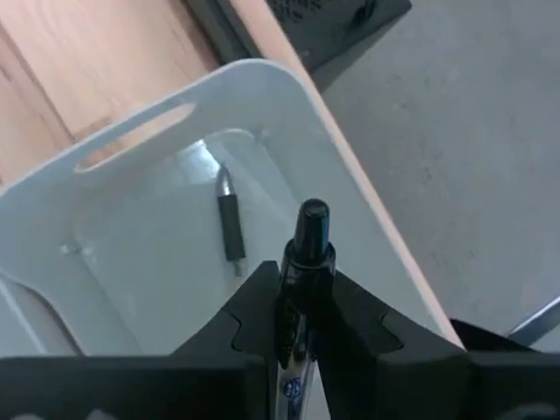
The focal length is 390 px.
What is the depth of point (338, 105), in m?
1.15
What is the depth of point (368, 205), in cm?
16.4
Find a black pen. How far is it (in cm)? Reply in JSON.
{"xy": [226, 193], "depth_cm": 22.5}
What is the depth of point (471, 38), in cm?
124.2
